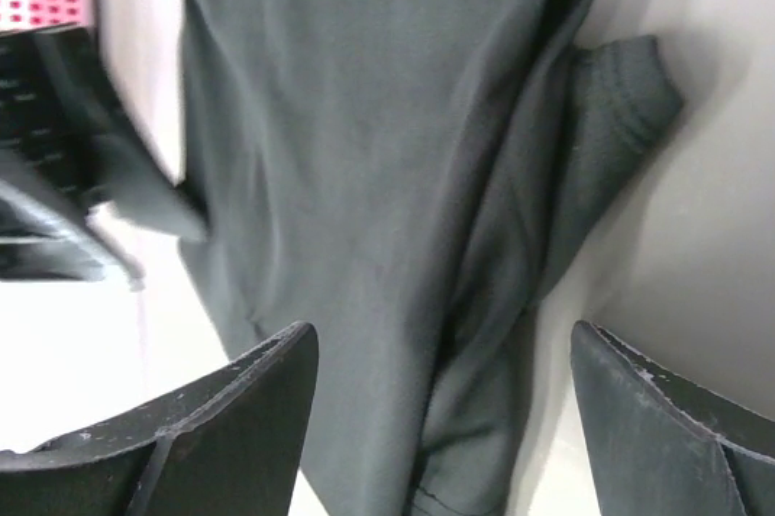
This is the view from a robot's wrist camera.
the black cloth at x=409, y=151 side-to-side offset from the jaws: left: 1 cm
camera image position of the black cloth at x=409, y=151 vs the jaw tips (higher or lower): higher
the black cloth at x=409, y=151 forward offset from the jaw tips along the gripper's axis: 5 cm
